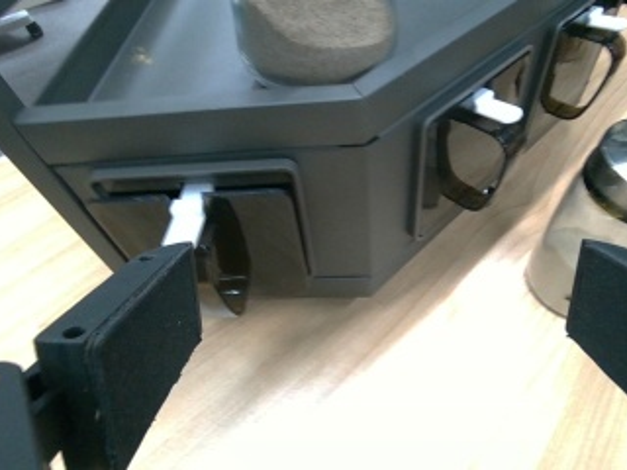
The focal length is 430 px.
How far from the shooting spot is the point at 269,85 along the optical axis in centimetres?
15.7

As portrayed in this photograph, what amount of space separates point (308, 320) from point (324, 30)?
0.144m

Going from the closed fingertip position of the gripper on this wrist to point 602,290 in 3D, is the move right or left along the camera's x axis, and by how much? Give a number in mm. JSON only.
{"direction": "right", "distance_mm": 43}

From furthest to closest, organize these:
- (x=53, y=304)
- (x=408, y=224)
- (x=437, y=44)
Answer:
(x=53, y=304) > (x=408, y=224) > (x=437, y=44)

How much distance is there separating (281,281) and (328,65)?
0.322 ft

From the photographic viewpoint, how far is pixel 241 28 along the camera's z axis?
0.483 ft

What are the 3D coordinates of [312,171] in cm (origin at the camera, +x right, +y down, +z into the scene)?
(0.0, -2.3, 15.6)

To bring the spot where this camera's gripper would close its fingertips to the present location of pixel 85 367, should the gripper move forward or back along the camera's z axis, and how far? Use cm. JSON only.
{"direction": "back", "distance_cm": 5.1}

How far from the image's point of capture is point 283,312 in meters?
0.234

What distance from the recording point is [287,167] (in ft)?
0.493

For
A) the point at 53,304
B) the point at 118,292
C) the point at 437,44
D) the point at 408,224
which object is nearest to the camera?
the point at 118,292

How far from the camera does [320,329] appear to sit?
22.5cm

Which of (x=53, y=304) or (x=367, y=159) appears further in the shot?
(x=53, y=304)

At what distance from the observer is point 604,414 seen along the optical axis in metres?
0.190

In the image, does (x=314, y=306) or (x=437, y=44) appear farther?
(x=314, y=306)

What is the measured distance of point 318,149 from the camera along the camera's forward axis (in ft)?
0.488

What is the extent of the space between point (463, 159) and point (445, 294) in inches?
3.13

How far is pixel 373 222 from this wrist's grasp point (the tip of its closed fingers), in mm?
67

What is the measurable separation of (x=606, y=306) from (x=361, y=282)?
0.134 metres

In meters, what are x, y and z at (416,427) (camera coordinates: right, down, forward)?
(0.047, 0.088, 0.191)

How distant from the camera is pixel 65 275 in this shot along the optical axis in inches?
11.71

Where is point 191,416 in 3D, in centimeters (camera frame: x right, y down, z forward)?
(-5.6, 8.4, 20.0)

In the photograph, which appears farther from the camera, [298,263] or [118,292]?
[298,263]

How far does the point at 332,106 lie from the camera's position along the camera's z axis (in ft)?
0.441

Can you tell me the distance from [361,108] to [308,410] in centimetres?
13.9

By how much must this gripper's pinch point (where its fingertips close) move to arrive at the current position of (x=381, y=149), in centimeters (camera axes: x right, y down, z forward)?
(0.9, -3.9, 4.1)

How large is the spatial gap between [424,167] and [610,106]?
0.861 feet
